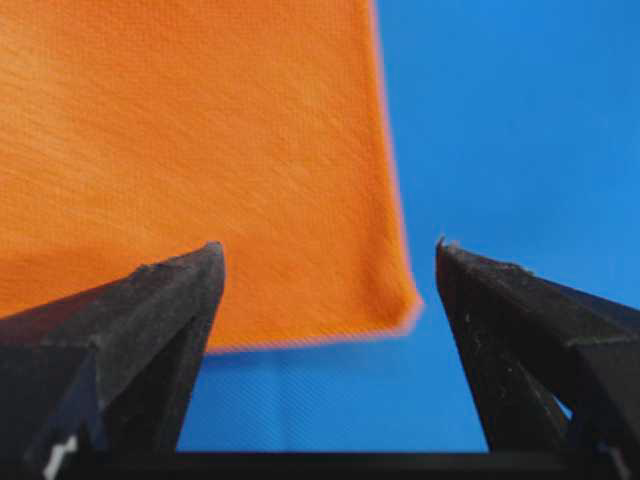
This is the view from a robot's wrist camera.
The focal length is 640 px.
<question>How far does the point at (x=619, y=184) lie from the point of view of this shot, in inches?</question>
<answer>9.7 in</answer>
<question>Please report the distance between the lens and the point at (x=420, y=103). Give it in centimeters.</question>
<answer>23.1 cm</answer>
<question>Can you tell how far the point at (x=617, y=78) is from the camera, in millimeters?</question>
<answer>254 mm</answer>
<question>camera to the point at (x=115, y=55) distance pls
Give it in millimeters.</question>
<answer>203 mm</answer>
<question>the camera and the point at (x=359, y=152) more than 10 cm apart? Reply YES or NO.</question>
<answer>YES</answer>
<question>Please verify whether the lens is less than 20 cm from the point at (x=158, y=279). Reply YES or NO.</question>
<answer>YES</answer>
